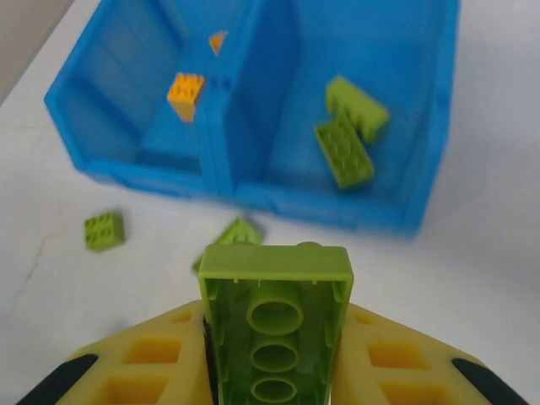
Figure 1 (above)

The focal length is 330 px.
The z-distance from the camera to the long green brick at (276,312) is 7.7 cm.
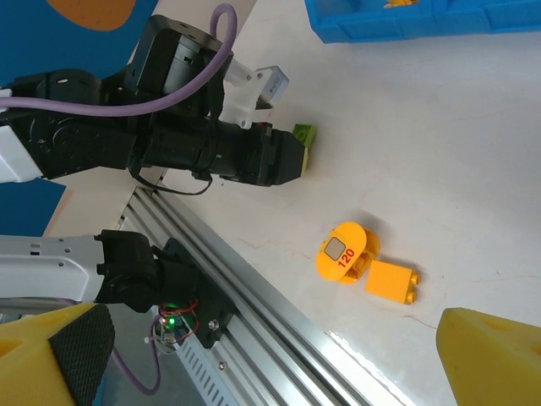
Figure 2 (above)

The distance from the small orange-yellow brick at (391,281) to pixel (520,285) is 9.4 cm.
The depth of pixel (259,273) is 42.2 cm.
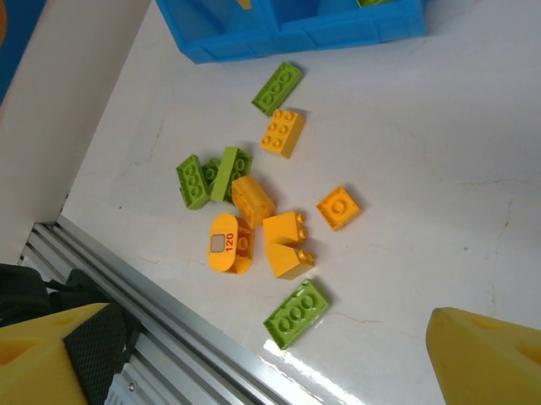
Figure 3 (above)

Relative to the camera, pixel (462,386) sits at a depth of 7.8 cm.
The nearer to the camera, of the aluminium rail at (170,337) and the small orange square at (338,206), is the small orange square.
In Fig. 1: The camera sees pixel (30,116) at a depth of 43.6 cm.
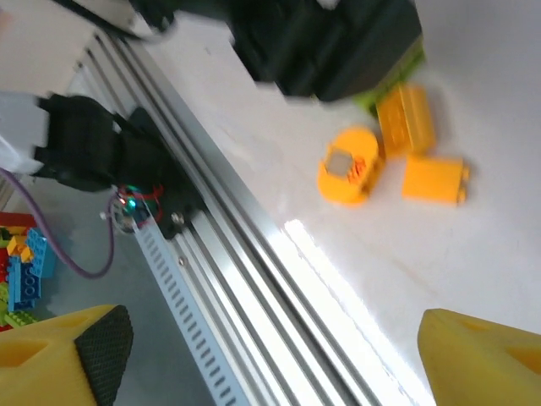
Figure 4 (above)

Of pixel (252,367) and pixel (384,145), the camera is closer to pixel (384,145).
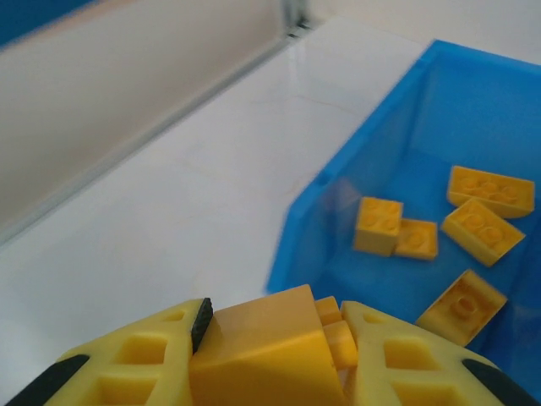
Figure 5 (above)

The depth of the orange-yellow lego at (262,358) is 6.3 cm.
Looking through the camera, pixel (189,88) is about 51.4 cm away.
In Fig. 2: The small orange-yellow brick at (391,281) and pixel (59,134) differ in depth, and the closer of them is pixel (59,134).
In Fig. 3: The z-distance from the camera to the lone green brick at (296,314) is 31.2 cm.
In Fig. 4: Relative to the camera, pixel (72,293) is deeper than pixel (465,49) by 26.8 cm.
